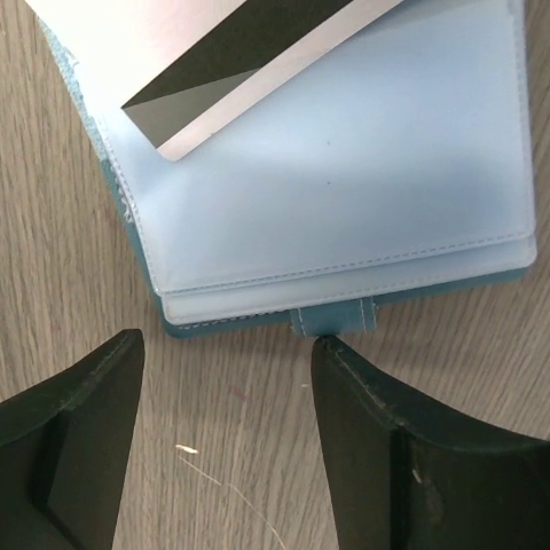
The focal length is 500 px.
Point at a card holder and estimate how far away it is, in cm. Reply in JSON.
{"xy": [352, 197], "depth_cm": 11.3}
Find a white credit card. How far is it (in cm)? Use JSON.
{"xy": [190, 57], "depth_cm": 10.6}
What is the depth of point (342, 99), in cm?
10.6
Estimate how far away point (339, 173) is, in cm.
11.2
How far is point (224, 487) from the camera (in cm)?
19.5
